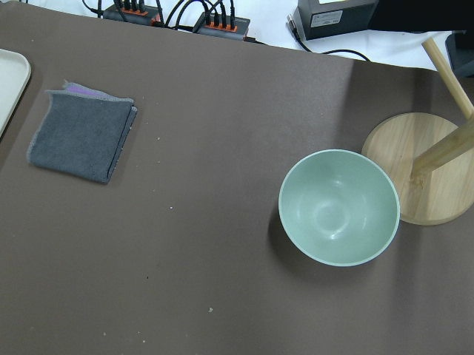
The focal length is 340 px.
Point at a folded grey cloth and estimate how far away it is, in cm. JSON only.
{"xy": [83, 137], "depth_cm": 48.3}
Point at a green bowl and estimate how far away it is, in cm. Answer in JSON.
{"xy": [339, 207], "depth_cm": 43.3}
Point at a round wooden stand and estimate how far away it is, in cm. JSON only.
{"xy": [418, 166], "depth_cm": 42.5}
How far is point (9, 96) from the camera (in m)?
0.52
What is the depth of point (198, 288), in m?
0.43
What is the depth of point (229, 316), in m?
0.42
